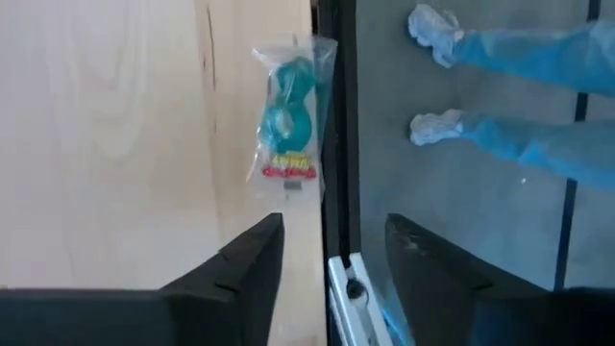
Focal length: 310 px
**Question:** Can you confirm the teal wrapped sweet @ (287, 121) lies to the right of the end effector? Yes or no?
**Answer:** No

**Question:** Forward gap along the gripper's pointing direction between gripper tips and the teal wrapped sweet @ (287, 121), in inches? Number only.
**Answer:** 2.1

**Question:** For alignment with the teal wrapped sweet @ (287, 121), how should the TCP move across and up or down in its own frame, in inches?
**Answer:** left: 0.8, up: 1.1

